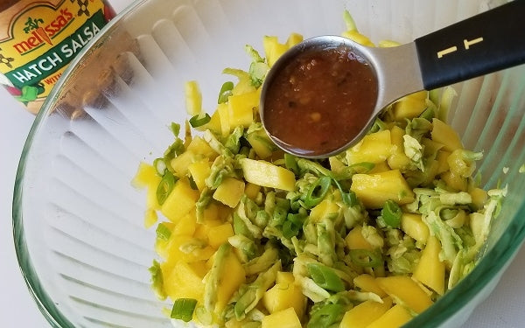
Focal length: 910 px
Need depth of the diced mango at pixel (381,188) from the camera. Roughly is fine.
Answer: Approximately 14 inches.
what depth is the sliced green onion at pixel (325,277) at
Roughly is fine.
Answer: Approximately 14 inches.
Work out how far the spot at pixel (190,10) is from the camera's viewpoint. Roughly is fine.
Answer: Approximately 17 inches.
